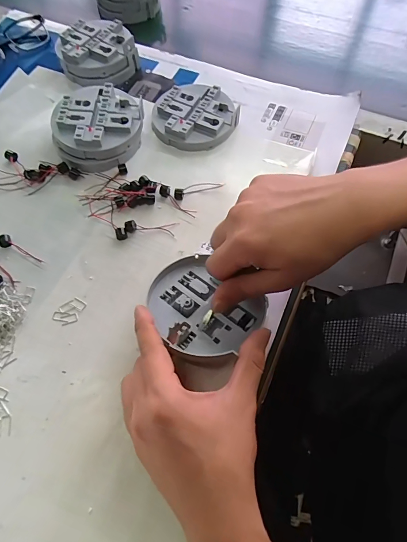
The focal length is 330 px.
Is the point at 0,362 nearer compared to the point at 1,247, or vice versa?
the point at 0,362

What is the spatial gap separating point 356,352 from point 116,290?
0.281 meters

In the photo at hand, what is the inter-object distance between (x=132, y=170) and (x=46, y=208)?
0.347 ft

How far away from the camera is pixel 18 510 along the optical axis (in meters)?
0.254

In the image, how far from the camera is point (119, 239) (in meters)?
0.354

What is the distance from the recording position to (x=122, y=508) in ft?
0.838

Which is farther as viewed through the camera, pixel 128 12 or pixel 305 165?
pixel 128 12

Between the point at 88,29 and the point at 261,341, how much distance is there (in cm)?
47.9

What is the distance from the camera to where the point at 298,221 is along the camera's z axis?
0.769 ft

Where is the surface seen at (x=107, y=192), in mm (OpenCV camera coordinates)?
(-108, -88, 372)

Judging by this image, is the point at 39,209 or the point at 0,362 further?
the point at 39,209

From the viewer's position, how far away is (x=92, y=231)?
362 millimetres

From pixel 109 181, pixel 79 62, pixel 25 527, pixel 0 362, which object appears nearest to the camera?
pixel 25 527

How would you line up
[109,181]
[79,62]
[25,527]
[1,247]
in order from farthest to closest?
1. [79,62]
2. [109,181]
3. [1,247]
4. [25,527]

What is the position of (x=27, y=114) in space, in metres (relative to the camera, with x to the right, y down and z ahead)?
(-0.231, -0.206, 0.435)

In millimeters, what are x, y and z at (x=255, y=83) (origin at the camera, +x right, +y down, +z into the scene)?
(71, -257, 457)

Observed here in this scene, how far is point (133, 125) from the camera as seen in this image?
0.387 meters

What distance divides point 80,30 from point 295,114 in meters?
0.315

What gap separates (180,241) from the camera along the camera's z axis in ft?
1.167

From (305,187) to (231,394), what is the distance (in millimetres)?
160

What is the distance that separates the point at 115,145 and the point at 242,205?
0.655 feet

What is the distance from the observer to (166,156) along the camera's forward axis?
0.406 m

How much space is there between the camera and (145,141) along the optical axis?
1.369 ft
